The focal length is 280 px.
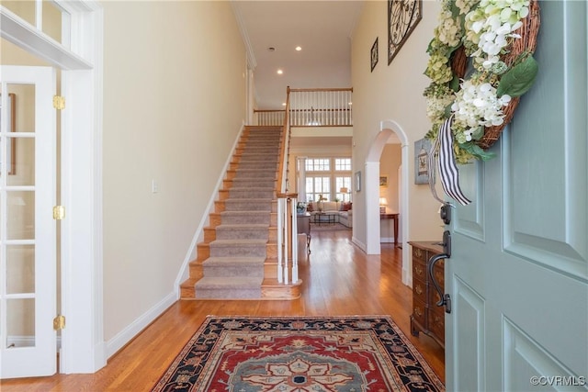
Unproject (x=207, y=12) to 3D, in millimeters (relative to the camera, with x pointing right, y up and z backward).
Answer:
(-1316, 2785, -4207)

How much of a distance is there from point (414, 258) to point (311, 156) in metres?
9.69

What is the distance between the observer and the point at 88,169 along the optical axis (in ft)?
5.98

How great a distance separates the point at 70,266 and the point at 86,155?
2.40ft

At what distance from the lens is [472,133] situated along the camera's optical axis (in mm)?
735

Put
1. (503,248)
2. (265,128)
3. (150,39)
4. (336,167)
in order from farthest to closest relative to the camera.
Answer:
(336,167) → (265,128) → (150,39) → (503,248)

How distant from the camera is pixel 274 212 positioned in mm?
4098

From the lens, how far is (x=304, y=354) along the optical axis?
1992 mm

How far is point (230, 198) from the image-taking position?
4648 millimetres

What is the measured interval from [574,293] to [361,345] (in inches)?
72.2

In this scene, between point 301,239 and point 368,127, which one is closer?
point 368,127

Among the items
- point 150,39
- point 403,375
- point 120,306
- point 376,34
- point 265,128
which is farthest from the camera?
point 265,128

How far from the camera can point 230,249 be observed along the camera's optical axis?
3.60 meters

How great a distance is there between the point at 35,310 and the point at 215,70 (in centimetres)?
408

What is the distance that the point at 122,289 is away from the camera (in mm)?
2141

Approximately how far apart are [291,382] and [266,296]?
141 cm

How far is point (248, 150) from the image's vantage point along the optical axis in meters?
6.00

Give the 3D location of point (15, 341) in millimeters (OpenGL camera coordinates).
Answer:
(-1810, -942, -1802)

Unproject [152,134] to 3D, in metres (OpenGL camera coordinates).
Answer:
(-1.33, 0.58, -2.61)

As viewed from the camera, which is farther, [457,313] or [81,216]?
[81,216]

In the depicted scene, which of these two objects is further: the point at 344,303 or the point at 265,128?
the point at 265,128

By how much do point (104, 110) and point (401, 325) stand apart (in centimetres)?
289

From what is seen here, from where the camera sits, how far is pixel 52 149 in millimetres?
1789
